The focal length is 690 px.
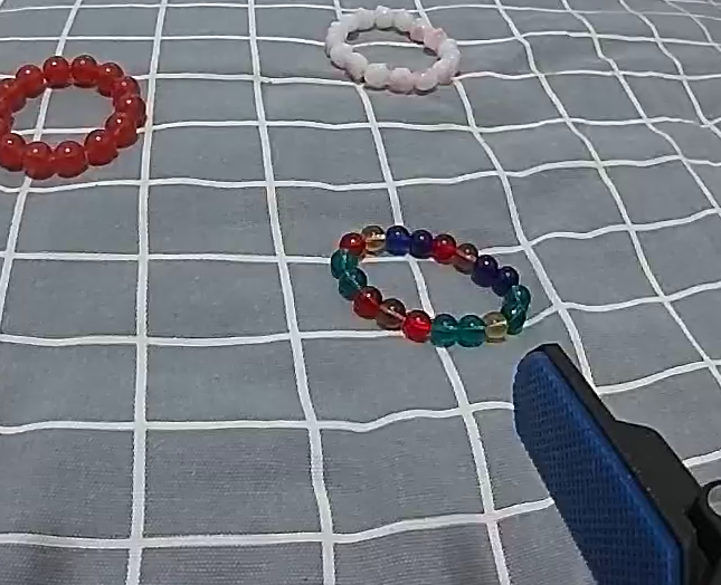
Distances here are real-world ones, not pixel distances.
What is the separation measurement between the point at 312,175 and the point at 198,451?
0.426 ft

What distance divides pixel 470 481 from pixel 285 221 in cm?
12.1

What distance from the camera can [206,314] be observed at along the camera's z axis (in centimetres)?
22.5

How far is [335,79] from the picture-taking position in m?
0.321

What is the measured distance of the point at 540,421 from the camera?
112 millimetres

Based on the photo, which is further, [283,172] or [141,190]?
[283,172]

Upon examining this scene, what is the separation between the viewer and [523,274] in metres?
0.259

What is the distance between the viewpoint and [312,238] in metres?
0.257

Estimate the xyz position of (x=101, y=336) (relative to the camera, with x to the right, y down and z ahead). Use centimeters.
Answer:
(-8.2, 1.6, 21.1)

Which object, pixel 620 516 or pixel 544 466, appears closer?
pixel 620 516

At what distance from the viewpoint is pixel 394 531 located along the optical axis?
0.182m

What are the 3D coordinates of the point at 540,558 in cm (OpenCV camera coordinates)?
(5.2, 7.6, 18.1)

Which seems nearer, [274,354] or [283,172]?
[274,354]

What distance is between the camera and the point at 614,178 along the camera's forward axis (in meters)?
0.295

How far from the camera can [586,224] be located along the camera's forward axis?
0.909ft

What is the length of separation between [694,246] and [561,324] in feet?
0.268

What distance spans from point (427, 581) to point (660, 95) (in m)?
0.287
